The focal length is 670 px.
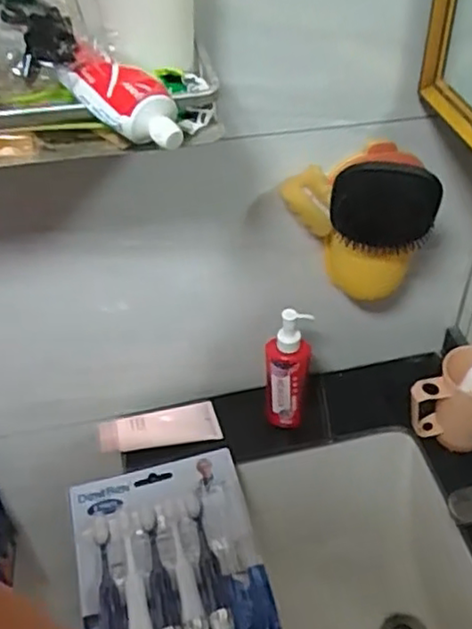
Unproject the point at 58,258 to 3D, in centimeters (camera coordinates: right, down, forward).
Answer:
(-18.3, -5.7, 69.0)

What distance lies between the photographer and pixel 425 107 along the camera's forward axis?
2.171 feet

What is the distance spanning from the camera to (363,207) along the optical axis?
2.112 feet

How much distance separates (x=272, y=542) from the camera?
2.677 ft

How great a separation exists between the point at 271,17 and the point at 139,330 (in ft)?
1.212

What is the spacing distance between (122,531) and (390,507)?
33.1cm

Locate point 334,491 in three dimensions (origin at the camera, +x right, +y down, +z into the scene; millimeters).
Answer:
(124, 223, 841)

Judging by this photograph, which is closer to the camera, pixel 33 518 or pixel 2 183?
pixel 2 183

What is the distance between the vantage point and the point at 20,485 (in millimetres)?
923

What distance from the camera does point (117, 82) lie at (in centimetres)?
46.5

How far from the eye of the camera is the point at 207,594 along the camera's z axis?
0.698 meters

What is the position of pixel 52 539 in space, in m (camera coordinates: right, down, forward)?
(-0.262, 0.322, 0.967)

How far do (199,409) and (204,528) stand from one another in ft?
0.509

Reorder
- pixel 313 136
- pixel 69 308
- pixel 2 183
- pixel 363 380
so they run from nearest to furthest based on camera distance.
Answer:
pixel 2 183 → pixel 313 136 → pixel 69 308 → pixel 363 380

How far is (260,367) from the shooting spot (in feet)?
2.822

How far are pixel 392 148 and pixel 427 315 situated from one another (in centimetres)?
27.6

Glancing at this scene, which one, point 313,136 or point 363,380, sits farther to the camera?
point 363,380

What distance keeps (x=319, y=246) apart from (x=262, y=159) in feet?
0.364

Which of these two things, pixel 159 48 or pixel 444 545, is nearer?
pixel 159 48

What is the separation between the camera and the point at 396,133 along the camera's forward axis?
687 millimetres

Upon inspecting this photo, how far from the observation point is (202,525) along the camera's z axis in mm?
768

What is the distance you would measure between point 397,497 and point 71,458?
43.5 centimetres

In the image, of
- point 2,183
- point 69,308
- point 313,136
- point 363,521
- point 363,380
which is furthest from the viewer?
point 363,380
